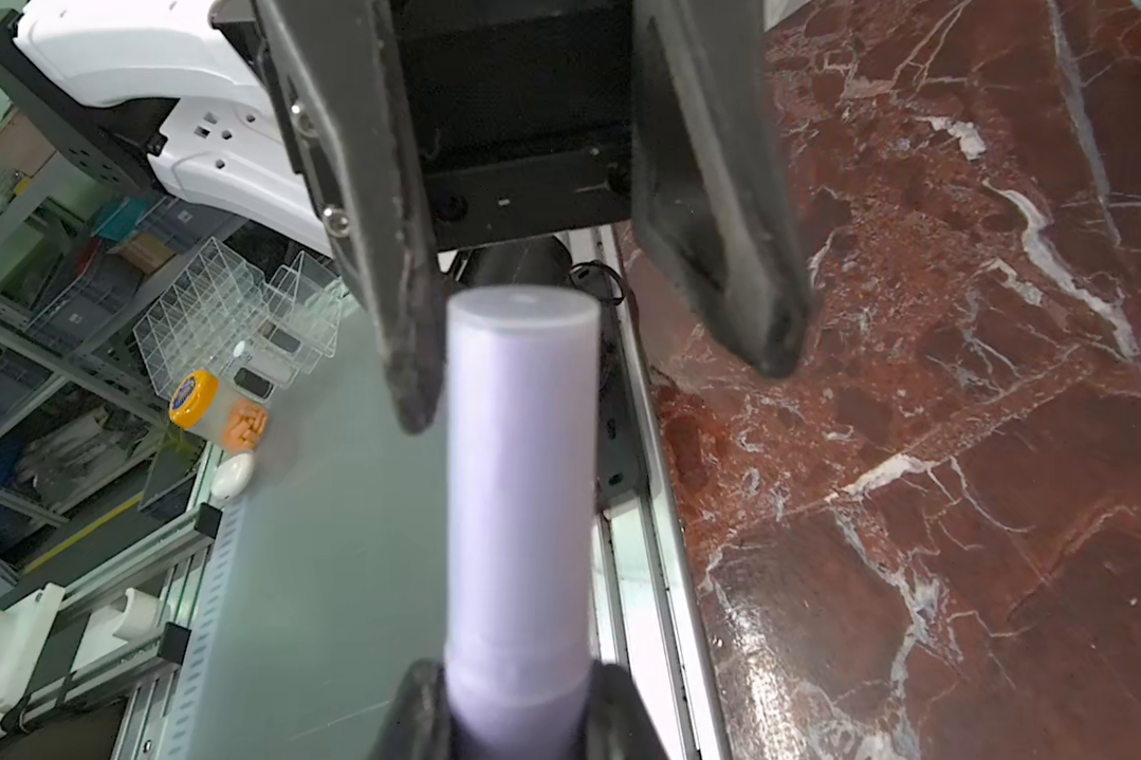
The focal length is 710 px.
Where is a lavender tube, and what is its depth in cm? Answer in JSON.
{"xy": [525, 334], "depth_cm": 7.0}
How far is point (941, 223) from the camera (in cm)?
41.5
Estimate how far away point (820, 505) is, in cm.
37.3
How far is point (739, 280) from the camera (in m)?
0.095
